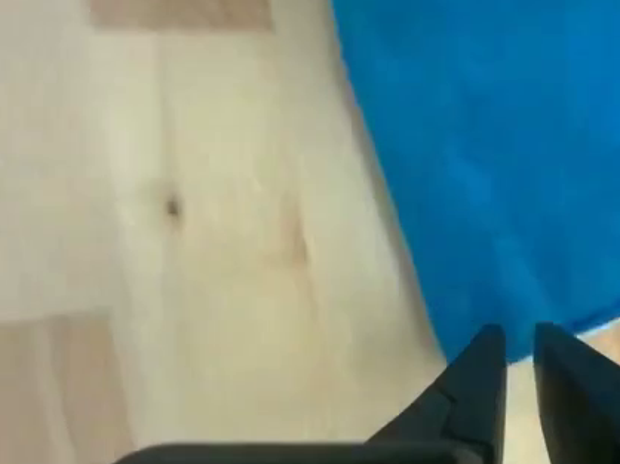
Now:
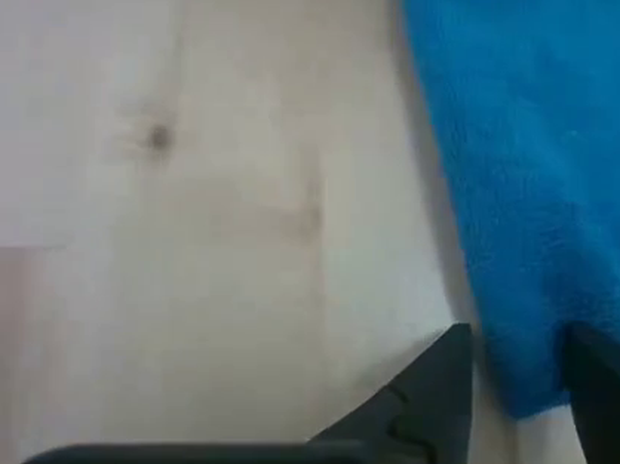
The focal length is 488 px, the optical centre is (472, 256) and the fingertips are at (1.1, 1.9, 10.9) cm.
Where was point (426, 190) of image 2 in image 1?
[379, 208]
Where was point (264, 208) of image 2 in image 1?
[264, 250]
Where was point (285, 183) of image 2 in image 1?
[276, 226]
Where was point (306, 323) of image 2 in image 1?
[309, 332]
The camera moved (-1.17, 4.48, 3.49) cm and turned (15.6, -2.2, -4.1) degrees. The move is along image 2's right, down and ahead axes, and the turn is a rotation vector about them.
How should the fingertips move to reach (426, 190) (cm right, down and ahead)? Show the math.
In image 1: (379, 208)
Lens distortion: small
Corrected for the turn = (379, 208) rotated by (-15.6, 2.2, 4.1) degrees = (397, 336)
Disparity in y = 336 - 190 = 146 px
Pixels from centre = 336 - 256 = 80 px
Depth = (focal length · move down - pixels from centre · move ahead) / disparity = (488 · 4.48 - 80 · 3.49) / 146 = (2186.24 - 279.2) / 146 = 1907.04 / 146 = 13.1 cm
Right of the camera = (x - centre x) · depth / focal length = (426 - 472) · 13.1 / 488 = -1.2 cm
Down from the camera = (y - centre y) · depth / focal length = (190 - 256) · 13.1 / 488 = -1.8 cm
From the fingertips = (right, down, depth) - fingertips = (-1.2, -1.8, 13.1) - (1.1, 1.9, 10.9) = (-2.3, -3.7, 2.2) cm
Between the fingers? no
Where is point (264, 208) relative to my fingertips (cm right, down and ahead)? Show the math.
In image 1: (264, 250)
Lens distortion: small
Corrected for the turn = (264, 250) rotated by (-15.6, 2.2, 4.1) degrees = (276, 370)
Disparity in y = 370 - 208 = 162 px
Pixels from centre = 370 - 256 = 114 px
Depth = (focal length · move down - pixels from centre · move ahead) / disparity = (488 · 4.48 - 114 · 3.49) / 162 = (2186.24 - 397.86) / 162 = 1788.38 / 162 = 11.0 cm
Right of the camera = (x - centre x) · depth / focal length = (264 - 472) · 11.0 / 488 = -4.7 cm
Down from the camera = (y - centre y) · depth / focal length = (208 - 256) · 11.0 / 488 = -1.1 cm
From the fingertips = (right, down, depth) - fingertips = (-4.7, -1.1, 11.0) - (1.1, 1.9, 10.9) = (-5.8, -3.0, 0.1) cm
Between the fingers? no
